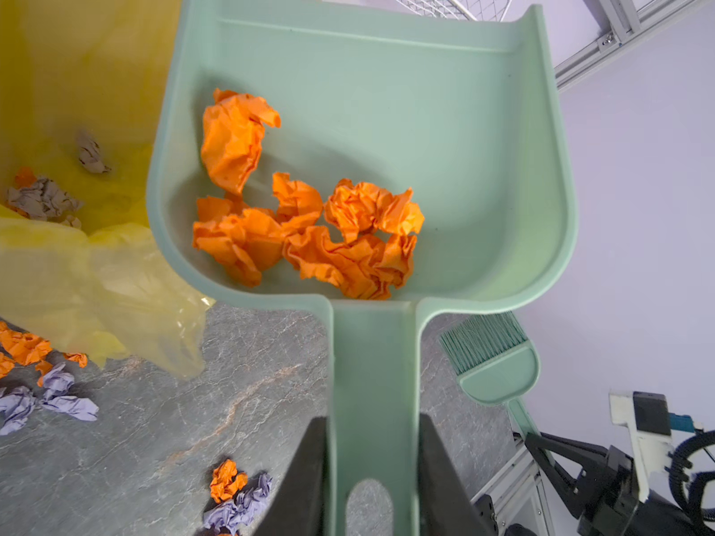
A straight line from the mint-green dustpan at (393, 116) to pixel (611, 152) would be 26.8 inches long.
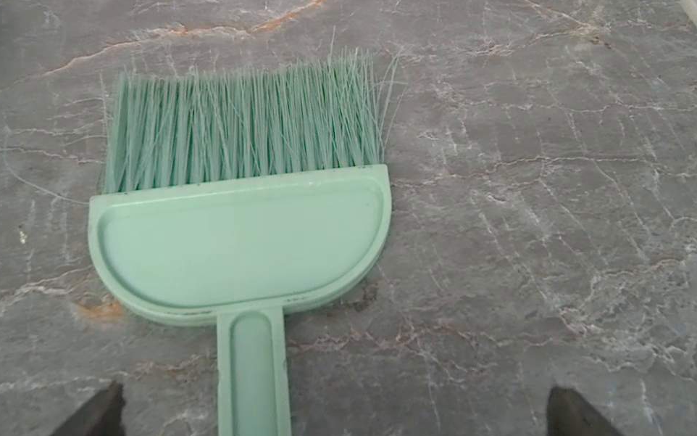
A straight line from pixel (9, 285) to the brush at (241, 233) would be 3.4 inches long.
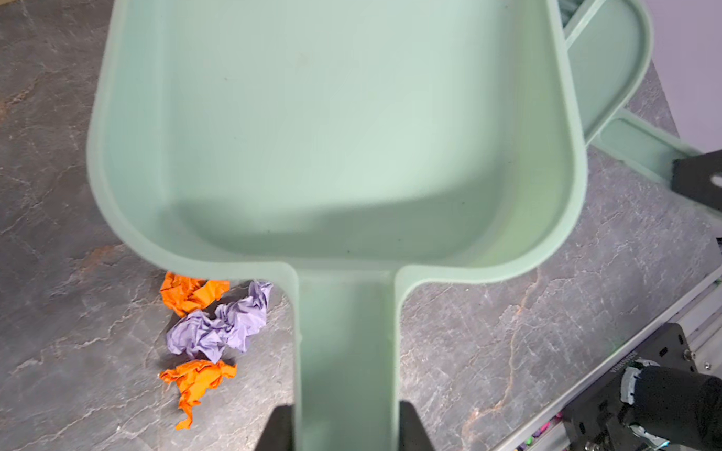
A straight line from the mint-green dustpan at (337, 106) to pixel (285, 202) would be 1.5 inches long.
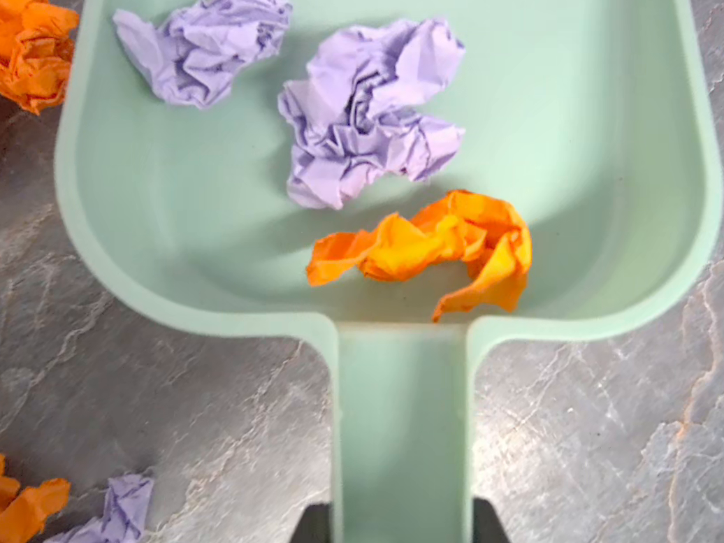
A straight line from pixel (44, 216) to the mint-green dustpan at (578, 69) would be 7.6 inches long.
